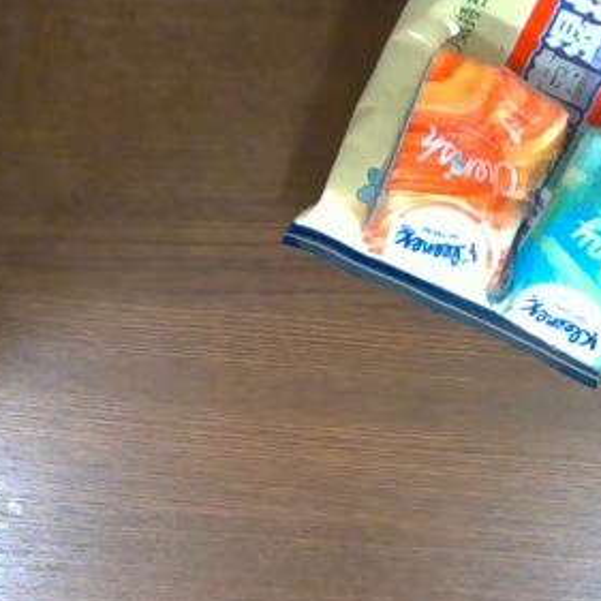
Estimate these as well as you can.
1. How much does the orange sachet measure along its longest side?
7.7 cm
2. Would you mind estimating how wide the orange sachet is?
5.0 cm
